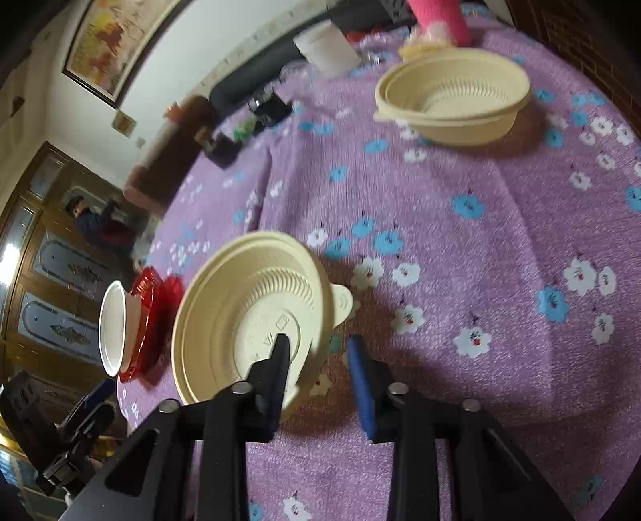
(1) Tell me which of pixel [481, 209] and pixel [125, 175] sits nearer to the lens.
Solution: pixel [481, 209]
(2) Tell me which of pixel [293, 331] and pixel [422, 315] sits nearer to the lens.
Solution: pixel [422, 315]
(3) Tell me which of pixel [470, 421] and pixel [386, 343] sits nearer to the lens.
Solution: pixel [470, 421]
(4) So how far away from us is pixel [517, 234] in this picture? [metres] Number only.
Solution: 0.116
